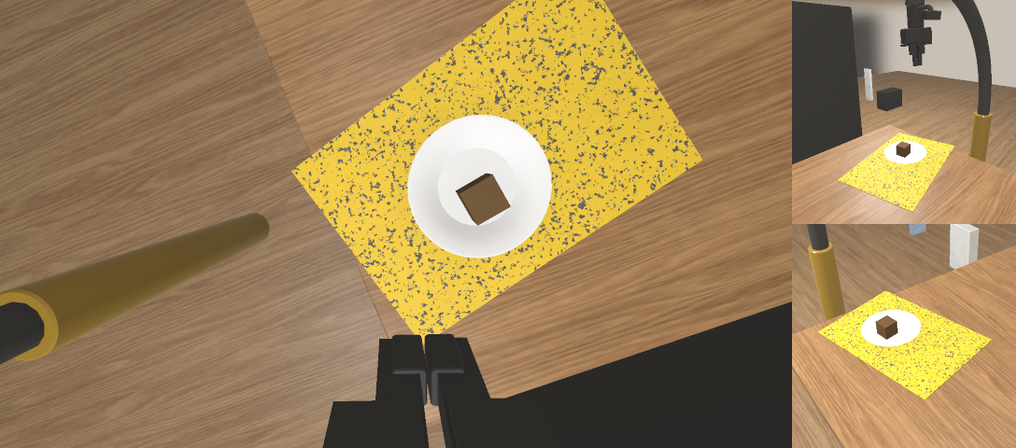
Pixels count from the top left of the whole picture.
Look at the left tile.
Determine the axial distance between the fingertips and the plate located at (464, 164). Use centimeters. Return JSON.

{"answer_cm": 30.9}

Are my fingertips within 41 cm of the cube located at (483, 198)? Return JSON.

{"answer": true}

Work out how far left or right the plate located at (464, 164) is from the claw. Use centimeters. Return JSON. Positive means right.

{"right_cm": 6.9}

